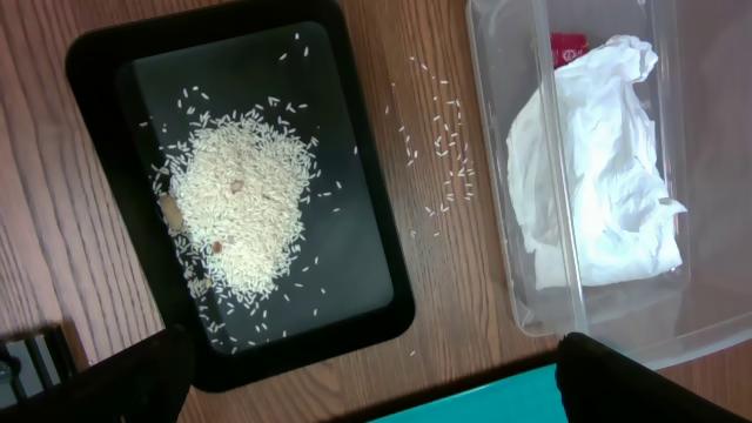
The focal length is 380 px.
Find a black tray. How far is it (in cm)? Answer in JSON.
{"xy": [382, 212], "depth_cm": 33.3}
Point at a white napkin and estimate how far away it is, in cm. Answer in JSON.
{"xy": [599, 176], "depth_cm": 31.5}
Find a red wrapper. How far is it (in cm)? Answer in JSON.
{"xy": [569, 47], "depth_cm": 29.1}
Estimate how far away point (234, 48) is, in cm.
29.3
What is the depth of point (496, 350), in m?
0.37
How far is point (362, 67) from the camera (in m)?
0.31
